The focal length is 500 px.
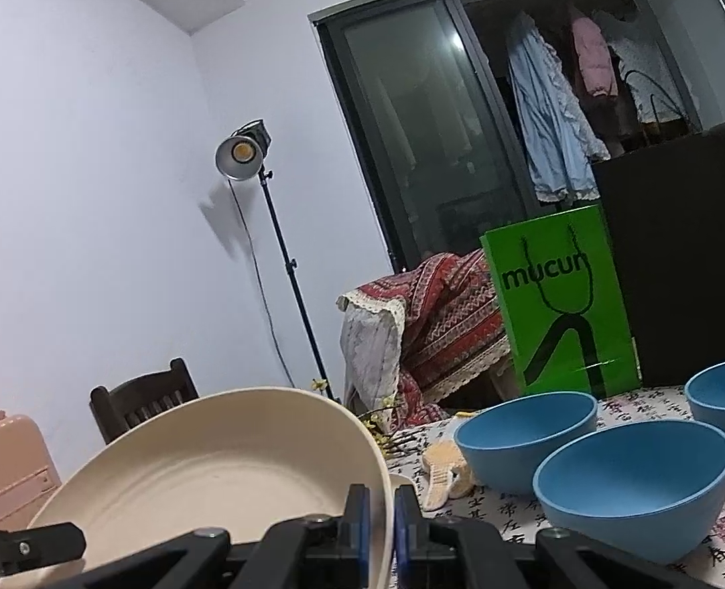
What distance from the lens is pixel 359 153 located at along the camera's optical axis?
7.285ft

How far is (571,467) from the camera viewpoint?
0.36 meters

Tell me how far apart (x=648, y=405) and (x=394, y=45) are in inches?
85.28

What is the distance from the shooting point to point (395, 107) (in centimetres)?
225.4

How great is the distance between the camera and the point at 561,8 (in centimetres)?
247.1

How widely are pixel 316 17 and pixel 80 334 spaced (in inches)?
74.27

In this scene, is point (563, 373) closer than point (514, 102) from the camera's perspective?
Yes

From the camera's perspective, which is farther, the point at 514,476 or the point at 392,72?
the point at 392,72

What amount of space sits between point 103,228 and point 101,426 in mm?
594

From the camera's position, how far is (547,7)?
246.5cm

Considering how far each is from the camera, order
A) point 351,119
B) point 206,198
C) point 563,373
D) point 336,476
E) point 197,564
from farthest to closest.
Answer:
point 351,119 → point 206,198 → point 563,373 → point 336,476 → point 197,564

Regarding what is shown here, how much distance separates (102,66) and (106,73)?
0.104 ft

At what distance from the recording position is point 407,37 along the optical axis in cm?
221.3

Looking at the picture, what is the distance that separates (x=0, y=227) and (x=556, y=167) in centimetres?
263.4

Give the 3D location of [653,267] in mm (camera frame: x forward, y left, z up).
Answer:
(603, -397, 51)

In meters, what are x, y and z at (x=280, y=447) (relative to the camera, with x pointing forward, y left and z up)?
(0.200, 0.035, -0.063)

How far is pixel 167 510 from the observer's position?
0.644 feet

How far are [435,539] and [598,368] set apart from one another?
0.66 meters

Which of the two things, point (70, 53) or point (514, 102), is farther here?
point (514, 102)

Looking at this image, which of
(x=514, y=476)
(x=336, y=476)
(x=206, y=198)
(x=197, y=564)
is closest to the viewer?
(x=197, y=564)

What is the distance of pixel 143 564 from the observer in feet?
0.23

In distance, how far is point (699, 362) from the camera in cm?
57.3

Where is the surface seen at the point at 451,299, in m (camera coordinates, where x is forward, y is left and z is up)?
(1.280, -0.230, -0.012)
